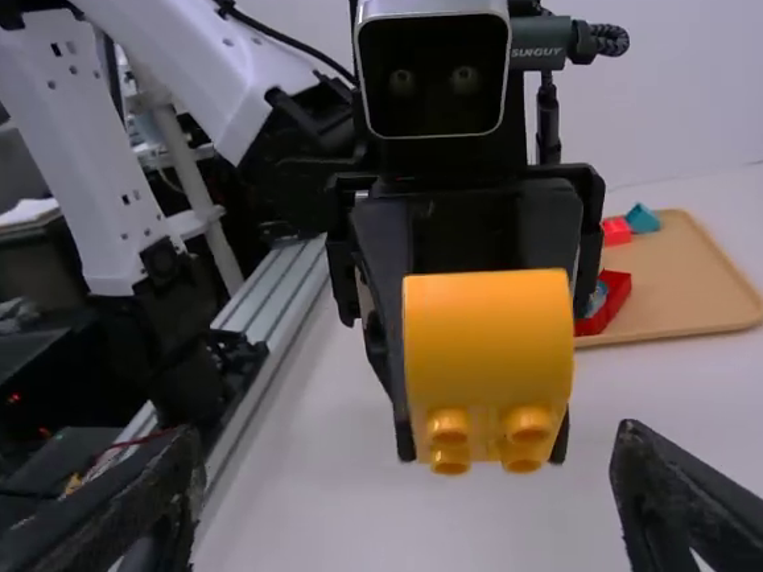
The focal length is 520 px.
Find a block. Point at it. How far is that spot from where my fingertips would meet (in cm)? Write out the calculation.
Where the fingertips would meet: at (409, 451), depth ~ 9.5 cm
Block: at (490, 354), depth ~ 9.5 cm
Forward = object depth - fingertip depth = 9.5 - 9.5 = 0.0 cm
Right of the fingertips ~ 1.5 cm
Down from the fingertips ~ -1.8 cm
Total distance = sqrt(forward**2 + right**2 + down**2) = sqrt(0.0**2 + 1.5**2 + (-1.8)**2) = 2.3 cm
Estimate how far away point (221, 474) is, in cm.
45.9
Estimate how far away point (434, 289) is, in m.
0.10
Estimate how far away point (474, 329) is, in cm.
9.5
